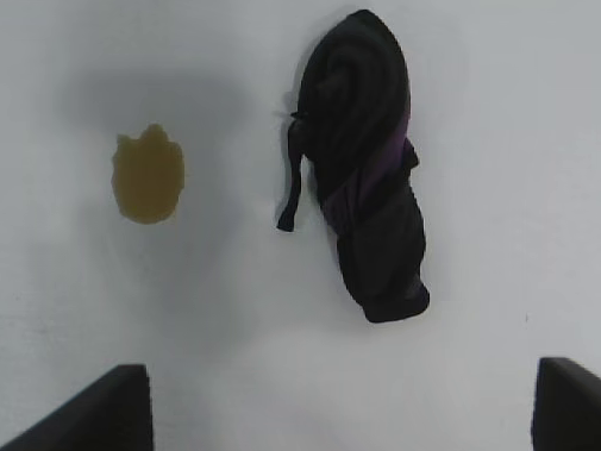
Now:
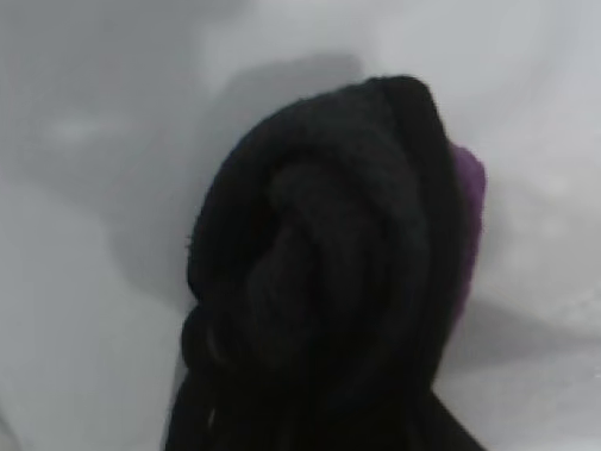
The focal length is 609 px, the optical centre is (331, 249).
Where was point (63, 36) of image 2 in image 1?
[7, 89]
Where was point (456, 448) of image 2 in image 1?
on the gripper
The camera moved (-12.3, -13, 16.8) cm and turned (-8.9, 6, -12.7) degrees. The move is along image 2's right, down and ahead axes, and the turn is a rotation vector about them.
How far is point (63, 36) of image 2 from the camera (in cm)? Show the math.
Match in image 1: (7, 89)
Lens distortion: small
Corrected for the turn = (7, 89) rotated by (8.9, -6, 12.7) degrees = (-44, -117)
Disparity in y = -117 - 36 = -153 px
Pixels from centre = -117 - 249 = -366 px
Depth = (focal length * move down - pixels from centre * move ahead) / disparity = (609 * (-13) - (-366) * 16.8) / (-153) = (-7917 - (-6148.8)) / (-153) = -1768.2 / (-153) = 11.6 cm
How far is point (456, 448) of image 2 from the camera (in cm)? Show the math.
Match in image 1: it moves with the camera, so can't triangulate
Estimated depth ~ 8.6 cm
